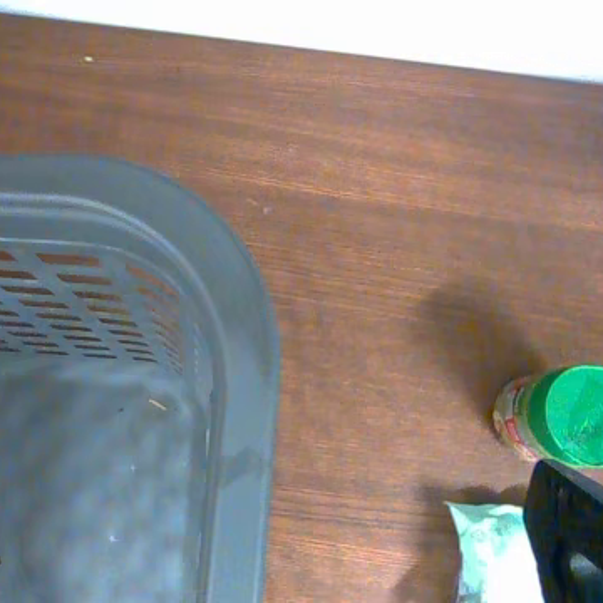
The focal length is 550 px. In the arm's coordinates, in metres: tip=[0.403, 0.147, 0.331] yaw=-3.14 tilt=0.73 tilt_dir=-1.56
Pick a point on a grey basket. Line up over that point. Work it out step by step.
Grey basket: pixel (0, 317)
Spot straight below the gripper: (258, 478)
Offset right in the picture: about -0.154 m
Offset up in the picture: about 0.082 m
Picture right, in the arm's axes = (cos(yaw), sin(yaw)) = (cos(-3.14), sin(-3.14)) = (-1.000, -0.002)
Picture up, in the arm's axes = (-sin(yaw), cos(yaw)) = (0.002, -1.000)
Move = offset right * picture right + offset up * picture up = -0.154 * (-1.000, -0.002) + 0.082 * (0.002, -1.000) = (0.154, -0.082) m
Goal = tip + move = (0.403, 0.147) + (0.154, -0.082) = (0.557, 0.065) m
Length of the move = sqrt(0.154^2 + (-0.082)^2) = 0.174 m
Lined up to begin with (within 0.02 m)? 0.174 >= 0.02, so no
